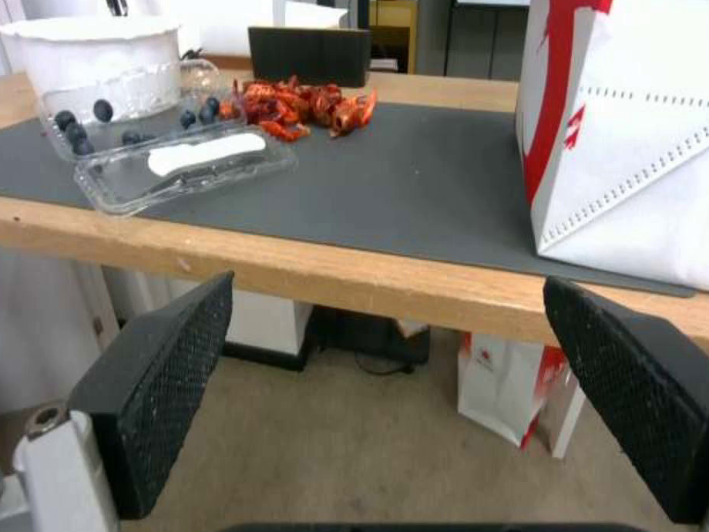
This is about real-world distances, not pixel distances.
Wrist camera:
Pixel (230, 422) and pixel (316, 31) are 35.4 inches apart.
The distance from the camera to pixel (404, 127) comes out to 21.6 inches.
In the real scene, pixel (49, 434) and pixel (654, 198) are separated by 13.0 inches, point to point.
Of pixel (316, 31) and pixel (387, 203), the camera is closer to pixel (387, 203).
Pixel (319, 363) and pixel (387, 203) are 39.9 inches apart.
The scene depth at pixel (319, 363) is 52.0 inches.
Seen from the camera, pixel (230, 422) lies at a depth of 45.9 inches.
